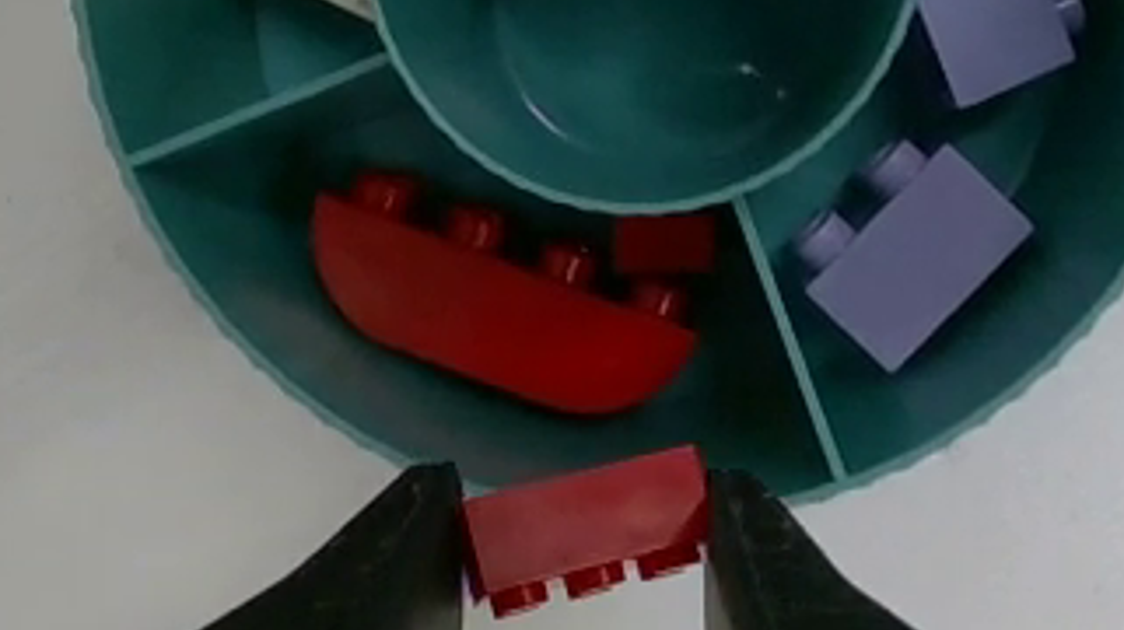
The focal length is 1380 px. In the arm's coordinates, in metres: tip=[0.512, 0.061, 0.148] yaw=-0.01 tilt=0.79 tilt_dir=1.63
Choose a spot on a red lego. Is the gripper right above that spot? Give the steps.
Red lego: at (572, 530)
Where the gripper would land: (579, 497)
Offset right in the image ≈ 0.001 m
Offset up in the image ≈ 0.000 m
Image right, in the arm's axes = (cos(yaw), sin(yaw)) = (cos(-0.01), sin(-0.01)) = (1.000, -0.010)
Image up, in the arm's axes = (-sin(yaw), cos(yaw)) = (0.010, 1.000)
Move = offset right × image right + offset up × image up = 0.001 × (1.000, -0.010) + 0.000 × (0.010, 1.000) = (0.001, 0.000) m
Goal = tip + move = (0.512, 0.061) + (0.001, 0.000) = (0.513, 0.061) m
Distance to move = √(0.001² + 0.000²) = 0.001 m
Lined up (within 0.02 m)? 0.001 < 0.02, so yes
